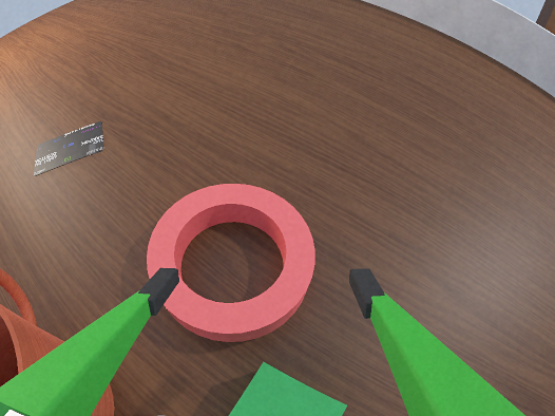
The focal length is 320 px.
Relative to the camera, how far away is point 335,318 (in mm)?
209

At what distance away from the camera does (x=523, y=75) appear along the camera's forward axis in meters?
0.53

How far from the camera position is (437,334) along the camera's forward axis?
0.666 ft

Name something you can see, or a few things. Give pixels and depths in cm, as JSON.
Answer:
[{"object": "block", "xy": [286, 405], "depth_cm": 14.8}, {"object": "card", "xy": [69, 148], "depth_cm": 29.0}]

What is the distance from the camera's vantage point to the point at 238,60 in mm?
409

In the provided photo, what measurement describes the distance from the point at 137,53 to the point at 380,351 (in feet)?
1.63

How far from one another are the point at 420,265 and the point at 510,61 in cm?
63.2

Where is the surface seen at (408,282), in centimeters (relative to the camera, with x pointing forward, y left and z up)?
(22.8, -10.2, -5.8)

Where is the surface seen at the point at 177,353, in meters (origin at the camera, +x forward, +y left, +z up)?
(0.187, 0.066, -0.095)

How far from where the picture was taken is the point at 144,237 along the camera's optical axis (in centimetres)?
23.7

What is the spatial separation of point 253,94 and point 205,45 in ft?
0.53

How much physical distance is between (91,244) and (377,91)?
0.37m

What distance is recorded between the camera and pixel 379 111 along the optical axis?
35.8 centimetres

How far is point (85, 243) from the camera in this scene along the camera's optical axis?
0.23 meters

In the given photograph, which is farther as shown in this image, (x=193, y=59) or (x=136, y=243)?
(x=193, y=59)

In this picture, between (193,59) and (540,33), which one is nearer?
(193,59)

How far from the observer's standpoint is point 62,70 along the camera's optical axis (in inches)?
15.57

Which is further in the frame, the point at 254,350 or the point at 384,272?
the point at 384,272
